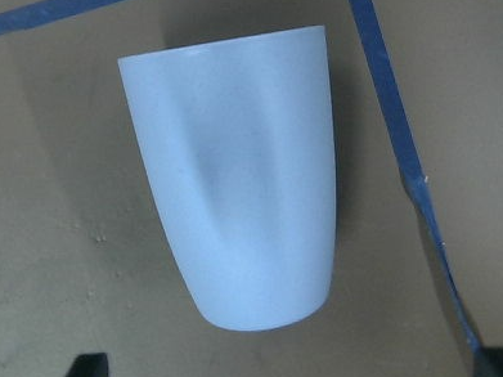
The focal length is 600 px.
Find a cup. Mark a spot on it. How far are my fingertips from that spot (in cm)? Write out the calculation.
Where the fingertips would meet: pixel (287, 363), depth ~ 16.0 cm
Cup: pixel (233, 113), depth ~ 19.7 cm
Ahead = object depth - fingertip depth = 19.7 - 16.0 = 3.7 cm
Right of the fingertips ~ -1.5 cm
Down from the fingertips ~ -6.9 cm
Straight-line distance = sqrt(ahead**2 + right**2 + down**2) = sqrt(3.7**2 + (-1.5)**2 + (-6.9)**2) = 8.0 cm
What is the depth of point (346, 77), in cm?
27.2
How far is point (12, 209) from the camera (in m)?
0.27
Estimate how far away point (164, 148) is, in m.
0.21
